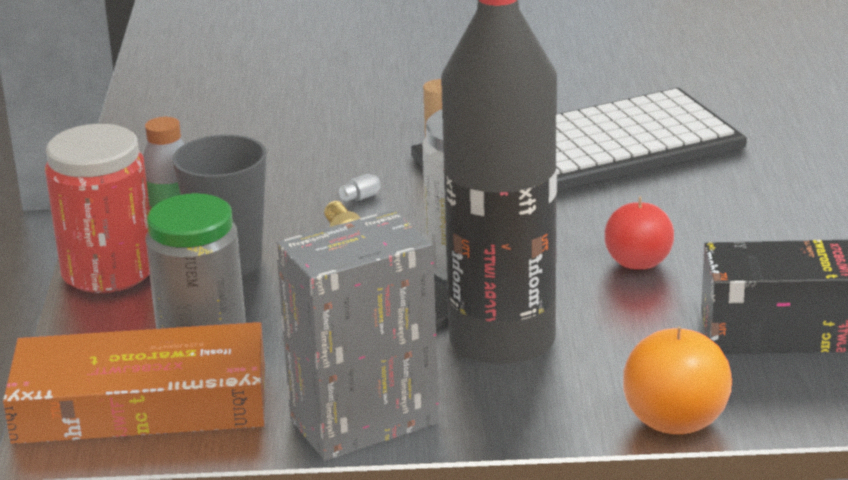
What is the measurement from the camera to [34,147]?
3353 mm

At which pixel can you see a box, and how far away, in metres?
(359,332), 1.304 metres

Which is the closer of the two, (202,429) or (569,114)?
(202,429)

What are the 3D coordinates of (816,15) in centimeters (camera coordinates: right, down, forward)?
(44.6, -25.5, 205.4)

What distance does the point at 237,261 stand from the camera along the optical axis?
1.460 meters

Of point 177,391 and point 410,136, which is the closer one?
point 177,391

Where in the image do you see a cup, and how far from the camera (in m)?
[230,186], 1.526 m

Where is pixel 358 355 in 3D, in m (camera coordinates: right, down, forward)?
(-0.048, 0.084, 1.312)

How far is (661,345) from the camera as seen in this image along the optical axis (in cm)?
133.0

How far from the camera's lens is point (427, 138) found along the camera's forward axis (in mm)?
1514

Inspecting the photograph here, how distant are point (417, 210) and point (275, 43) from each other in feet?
1.431

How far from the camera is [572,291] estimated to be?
1.542 meters

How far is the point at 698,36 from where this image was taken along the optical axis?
2.012 meters

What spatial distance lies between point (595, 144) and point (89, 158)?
506 mm

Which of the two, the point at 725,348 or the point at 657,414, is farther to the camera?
the point at 725,348

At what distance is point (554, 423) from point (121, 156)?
1.419 ft

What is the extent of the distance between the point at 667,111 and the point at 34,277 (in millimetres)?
1692

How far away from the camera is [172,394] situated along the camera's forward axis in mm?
1361

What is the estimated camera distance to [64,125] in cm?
333.3
